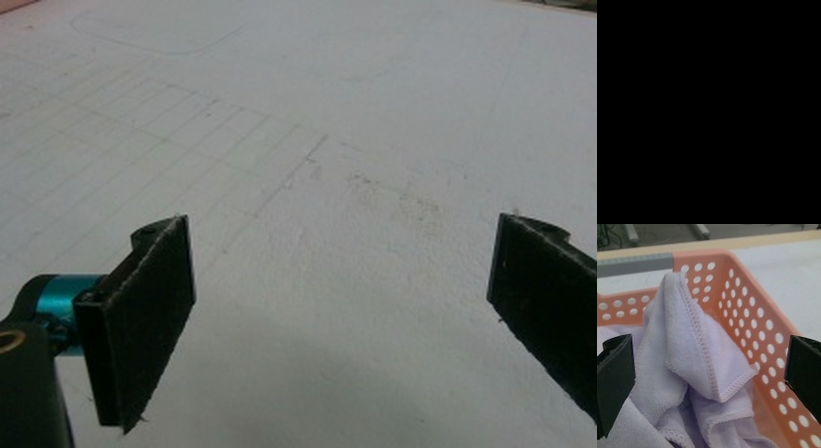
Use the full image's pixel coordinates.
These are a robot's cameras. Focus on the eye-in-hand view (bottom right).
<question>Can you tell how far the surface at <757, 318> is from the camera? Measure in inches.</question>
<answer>7.8</answer>
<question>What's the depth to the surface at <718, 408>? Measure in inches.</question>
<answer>6.7</answer>
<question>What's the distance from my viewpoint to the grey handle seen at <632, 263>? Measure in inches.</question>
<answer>7.3</answer>
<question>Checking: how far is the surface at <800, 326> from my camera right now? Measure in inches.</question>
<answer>11.4</answer>
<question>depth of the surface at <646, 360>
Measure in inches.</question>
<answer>6.5</answer>
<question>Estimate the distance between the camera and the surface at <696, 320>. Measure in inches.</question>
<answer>6.3</answer>
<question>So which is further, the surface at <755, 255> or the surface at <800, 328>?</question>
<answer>surface at <755, 255></answer>
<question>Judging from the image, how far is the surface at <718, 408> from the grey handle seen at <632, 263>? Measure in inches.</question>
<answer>6.0</answer>
